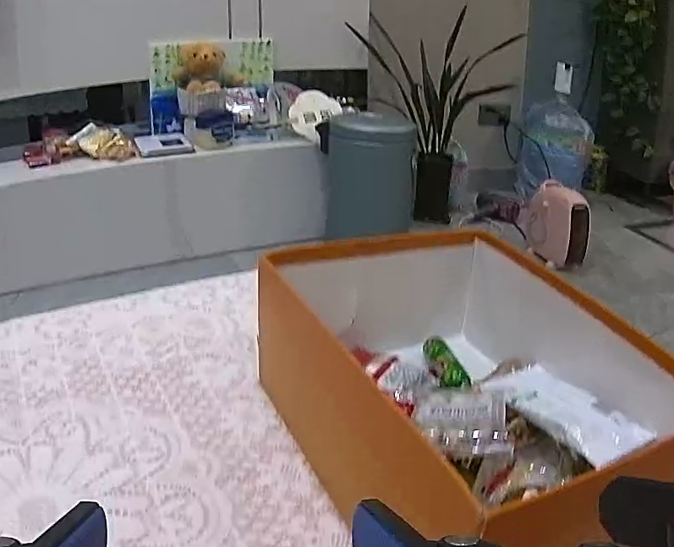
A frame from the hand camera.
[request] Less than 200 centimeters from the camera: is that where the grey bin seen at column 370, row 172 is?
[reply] yep
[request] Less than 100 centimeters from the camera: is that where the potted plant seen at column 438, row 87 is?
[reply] nope
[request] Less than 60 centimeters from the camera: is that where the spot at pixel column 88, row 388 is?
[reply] yep
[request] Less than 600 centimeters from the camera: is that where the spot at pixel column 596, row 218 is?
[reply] yep
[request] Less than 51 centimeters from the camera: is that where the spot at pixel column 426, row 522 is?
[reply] yep
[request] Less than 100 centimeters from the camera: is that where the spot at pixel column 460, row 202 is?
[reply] nope
